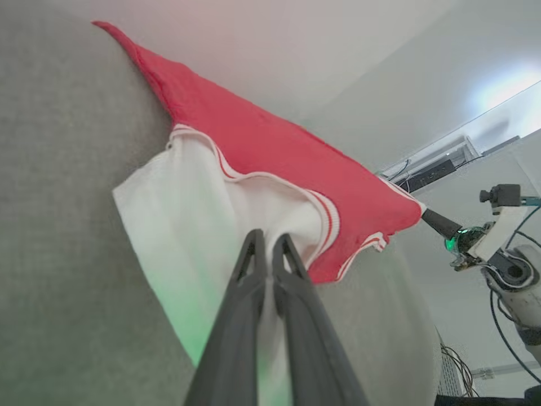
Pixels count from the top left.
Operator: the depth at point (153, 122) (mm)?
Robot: About 213 millimeters.
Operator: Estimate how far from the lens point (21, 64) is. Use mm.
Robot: About 164 millimeters.
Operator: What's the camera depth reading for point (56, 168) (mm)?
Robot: About 148 millimeters.
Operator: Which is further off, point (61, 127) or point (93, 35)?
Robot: Point (93, 35).
